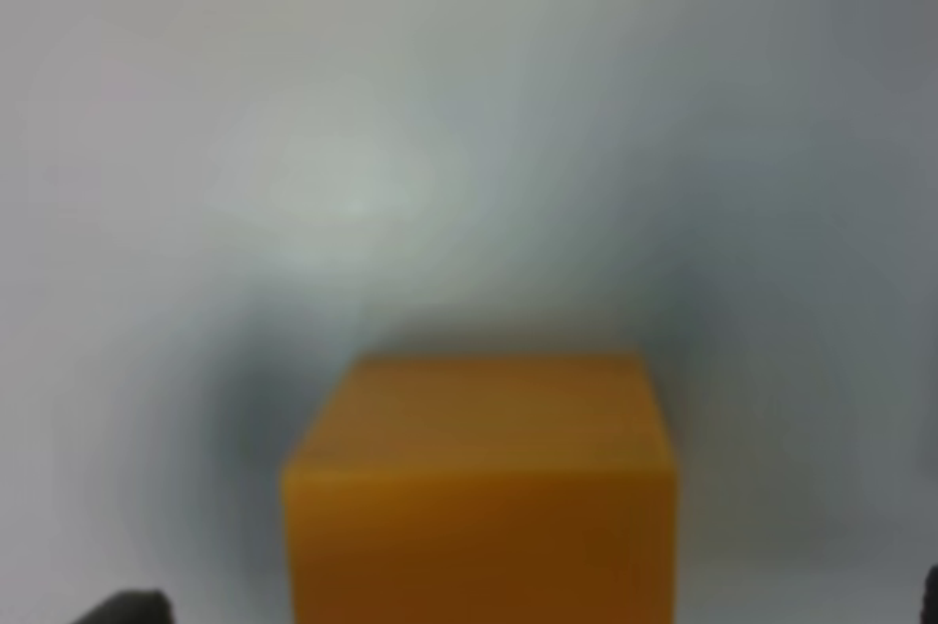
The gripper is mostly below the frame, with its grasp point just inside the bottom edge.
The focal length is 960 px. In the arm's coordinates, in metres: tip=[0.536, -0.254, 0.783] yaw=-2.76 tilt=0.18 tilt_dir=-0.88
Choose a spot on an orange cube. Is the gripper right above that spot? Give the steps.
Orange cube: at (483, 523)
Where the gripper would land: (529, 620)
Gap right in the image ≈ -0.006 m
Gap up in the image ≈ 0.015 m
Image right, in the arm's axes = (cos(yaw), sin(yaw)) = (cos(-2.76), sin(-2.76)) = (-0.928, -0.372)
Image up, in the arm's axes = (-sin(yaw), cos(yaw)) = (0.372, -0.928)
Move = gap right × image right + gap up × image up = -0.006 × (-0.928, -0.372) + 0.015 × (0.372, -0.928) = (0.011, -0.012) m
Target = tip + move = (0.536, -0.254) + (0.011, -0.012) = (0.547, -0.266) m
Distance to move = √(0.011² + (-0.012)²) = 0.016 m
Lined up (within 0.02 m)? 0.016 < 0.02, so yes
